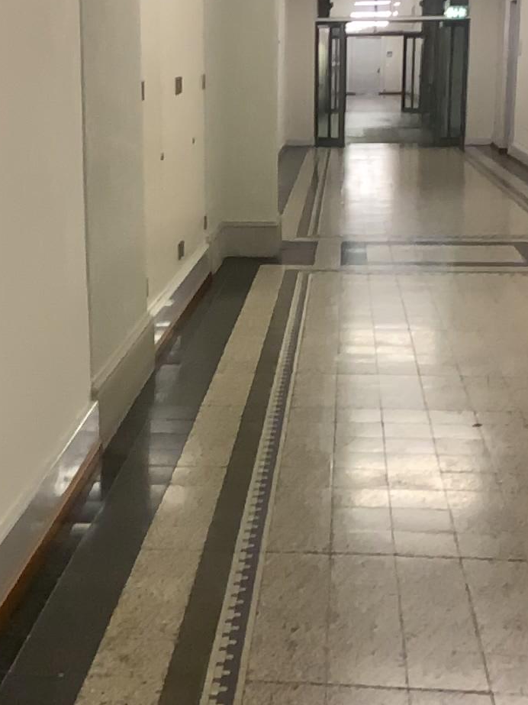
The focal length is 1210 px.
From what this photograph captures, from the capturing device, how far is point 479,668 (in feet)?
10.2

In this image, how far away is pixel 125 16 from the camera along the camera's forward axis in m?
4.75

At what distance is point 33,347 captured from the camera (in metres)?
3.92

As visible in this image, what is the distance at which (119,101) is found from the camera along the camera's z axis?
4801 millimetres

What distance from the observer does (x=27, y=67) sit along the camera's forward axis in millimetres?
3698

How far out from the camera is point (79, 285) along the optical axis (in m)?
4.43

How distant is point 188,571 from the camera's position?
145 inches

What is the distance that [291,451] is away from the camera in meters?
4.72

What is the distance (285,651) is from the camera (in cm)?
319
